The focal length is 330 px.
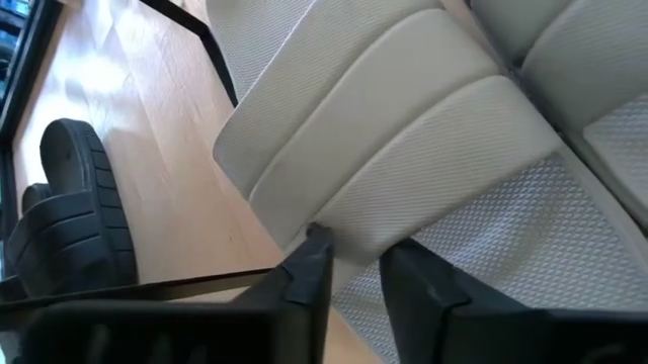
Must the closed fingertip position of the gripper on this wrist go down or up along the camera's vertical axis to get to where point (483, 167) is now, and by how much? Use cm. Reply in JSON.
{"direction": "up", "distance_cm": 2.4}

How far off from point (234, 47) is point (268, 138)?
0.265 feet

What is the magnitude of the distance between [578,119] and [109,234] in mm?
320

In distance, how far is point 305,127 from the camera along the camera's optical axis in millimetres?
117

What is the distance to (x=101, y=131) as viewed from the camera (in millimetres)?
350

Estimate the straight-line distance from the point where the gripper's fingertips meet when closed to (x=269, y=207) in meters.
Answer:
0.04

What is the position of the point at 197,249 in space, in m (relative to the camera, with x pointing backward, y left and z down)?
(-0.228, 0.090, 0.044)

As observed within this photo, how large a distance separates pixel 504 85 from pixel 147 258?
0.28m

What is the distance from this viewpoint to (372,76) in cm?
10.1

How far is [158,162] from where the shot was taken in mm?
272

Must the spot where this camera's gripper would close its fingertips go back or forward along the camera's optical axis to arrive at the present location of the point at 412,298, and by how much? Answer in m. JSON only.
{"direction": "back", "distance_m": 0.035}

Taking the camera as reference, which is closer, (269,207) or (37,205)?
(269,207)

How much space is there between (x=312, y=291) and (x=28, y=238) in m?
0.32

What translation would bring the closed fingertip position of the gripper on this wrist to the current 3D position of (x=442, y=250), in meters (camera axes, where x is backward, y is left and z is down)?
(-0.001, -0.029, 0.003)

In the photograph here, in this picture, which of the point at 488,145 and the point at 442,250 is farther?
the point at 442,250

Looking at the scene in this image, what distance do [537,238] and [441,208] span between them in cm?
3.3

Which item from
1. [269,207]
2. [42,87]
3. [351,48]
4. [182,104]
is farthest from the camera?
[42,87]

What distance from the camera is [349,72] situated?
0.11 meters

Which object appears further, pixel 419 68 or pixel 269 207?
pixel 269 207

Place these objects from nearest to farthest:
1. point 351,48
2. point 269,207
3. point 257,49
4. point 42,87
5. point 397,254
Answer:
point 397,254 < point 351,48 < point 269,207 < point 257,49 < point 42,87

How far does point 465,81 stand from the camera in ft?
0.29

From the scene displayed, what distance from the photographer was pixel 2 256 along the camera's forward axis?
476mm

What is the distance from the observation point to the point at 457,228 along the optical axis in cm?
10.9

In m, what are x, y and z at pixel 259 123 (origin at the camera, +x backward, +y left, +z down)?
(-0.128, 0.026, -0.024)

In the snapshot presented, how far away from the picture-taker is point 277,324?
0.113 feet

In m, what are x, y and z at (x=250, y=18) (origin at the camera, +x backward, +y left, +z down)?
(-0.173, 0.041, -0.089)

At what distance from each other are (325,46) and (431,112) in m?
0.04
